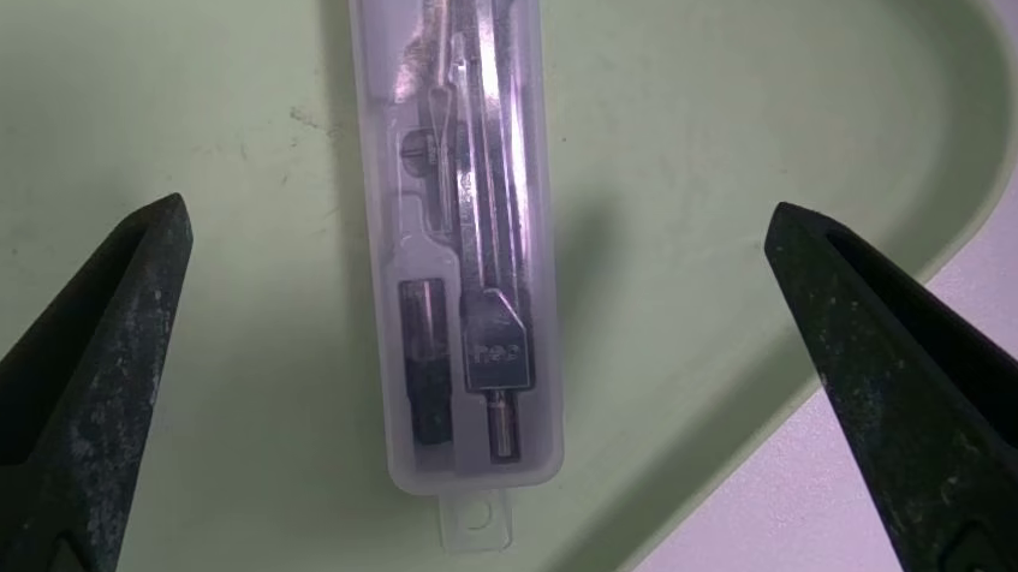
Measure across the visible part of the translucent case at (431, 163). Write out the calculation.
Physical span: about 3.5 cm
Opposite edges: (365, 169), (545, 155)
Apparent span = sqrt((545 - 365)^2 + (169 - 155)^2) = 181 px
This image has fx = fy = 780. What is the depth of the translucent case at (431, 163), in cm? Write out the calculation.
Distance from the camera = focal length * physical span / apparent span = 780 * 3.5 / 181 = 15.1 cm
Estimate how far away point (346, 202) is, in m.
0.160
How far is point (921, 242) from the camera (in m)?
0.165
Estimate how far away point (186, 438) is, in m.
0.166
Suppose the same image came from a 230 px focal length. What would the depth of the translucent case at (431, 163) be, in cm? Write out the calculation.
Distance from the camera = focal length * physical span / apparent span = 230 * 3.5 / 181 = 4.4 cm
